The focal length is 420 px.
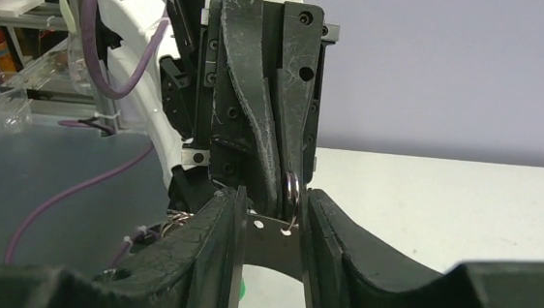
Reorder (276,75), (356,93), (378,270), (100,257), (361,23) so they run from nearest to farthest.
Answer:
(378,270)
(276,75)
(100,257)
(361,23)
(356,93)

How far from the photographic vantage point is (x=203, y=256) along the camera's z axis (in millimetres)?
86

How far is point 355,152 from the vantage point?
0.77 metres

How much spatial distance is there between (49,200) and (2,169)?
13.8 cm

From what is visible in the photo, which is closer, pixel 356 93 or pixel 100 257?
pixel 100 257

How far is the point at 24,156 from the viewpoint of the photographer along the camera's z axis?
738 mm

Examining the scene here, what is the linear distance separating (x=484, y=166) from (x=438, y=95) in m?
0.16

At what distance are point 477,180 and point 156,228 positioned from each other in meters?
0.54

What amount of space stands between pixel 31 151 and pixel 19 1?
73.9 centimetres

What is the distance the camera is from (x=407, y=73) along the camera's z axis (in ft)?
2.27

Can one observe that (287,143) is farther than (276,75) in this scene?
No

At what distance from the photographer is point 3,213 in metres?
0.63

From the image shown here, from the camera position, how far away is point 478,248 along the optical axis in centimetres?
59.8

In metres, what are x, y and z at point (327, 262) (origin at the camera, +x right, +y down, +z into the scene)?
(0.012, 0.023, 0.089)

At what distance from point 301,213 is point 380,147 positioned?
0.66 metres

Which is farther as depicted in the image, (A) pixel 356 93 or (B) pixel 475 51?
(A) pixel 356 93

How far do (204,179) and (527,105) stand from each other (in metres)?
0.57

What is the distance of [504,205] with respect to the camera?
67.0 centimetres

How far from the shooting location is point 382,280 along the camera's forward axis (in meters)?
0.07

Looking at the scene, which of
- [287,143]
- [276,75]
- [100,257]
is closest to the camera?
[287,143]

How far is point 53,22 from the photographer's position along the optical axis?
118.0cm

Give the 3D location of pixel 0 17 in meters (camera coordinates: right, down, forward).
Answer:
(-0.781, -0.392, 1.206)

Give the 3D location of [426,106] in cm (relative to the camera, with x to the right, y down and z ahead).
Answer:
(27.0, -8.4, 72.6)
